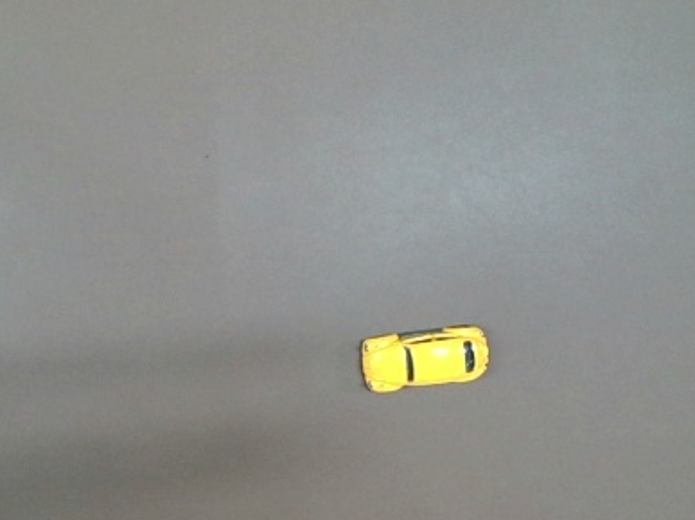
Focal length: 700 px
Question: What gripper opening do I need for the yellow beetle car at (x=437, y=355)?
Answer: It's about 4.7cm across.

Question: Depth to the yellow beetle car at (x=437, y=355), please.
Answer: Around 58.9cm.

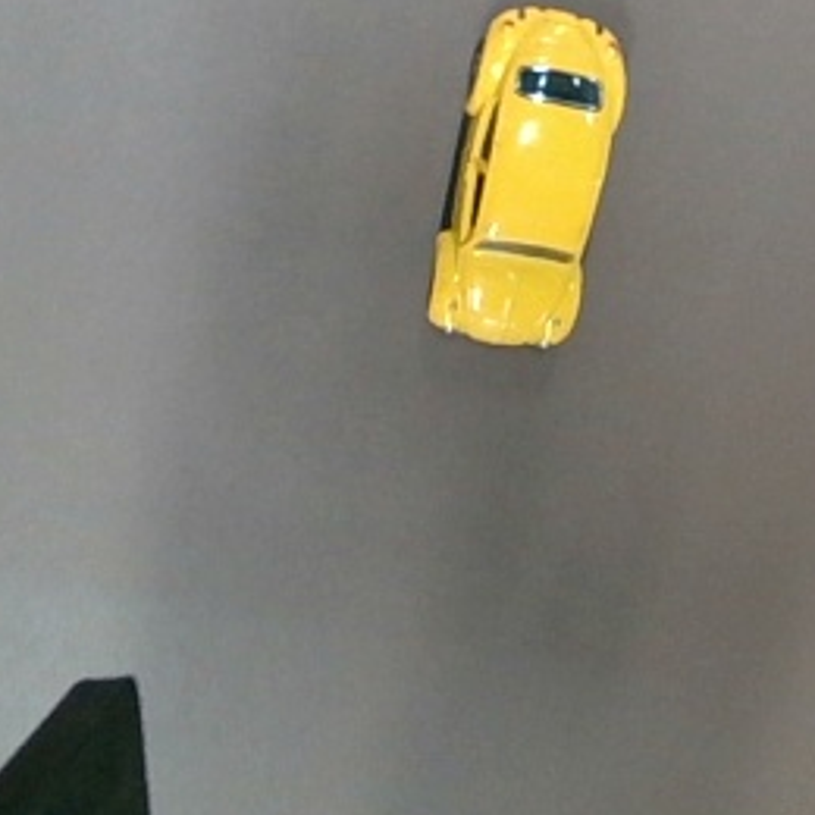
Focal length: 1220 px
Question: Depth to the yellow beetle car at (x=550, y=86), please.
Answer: Around 36.3cm.

